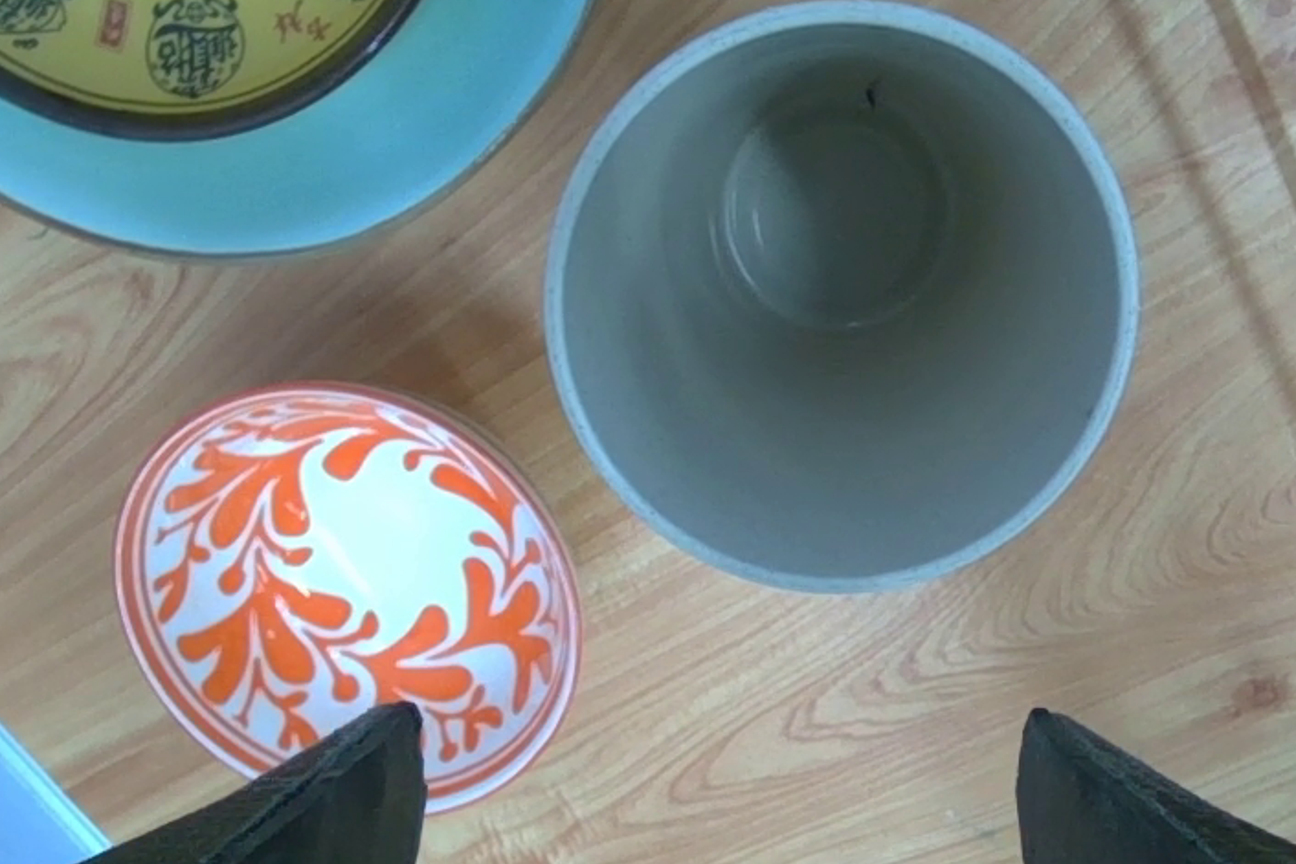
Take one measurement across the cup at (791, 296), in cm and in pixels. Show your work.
Physical size ≈ 8.6 cm
Endpoints: (546, 296), (1137, 296)
Size in the image = 1137 - 546 = 591 px
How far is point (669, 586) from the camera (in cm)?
34.0
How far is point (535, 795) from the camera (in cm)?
37.4
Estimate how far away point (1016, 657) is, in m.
0.339
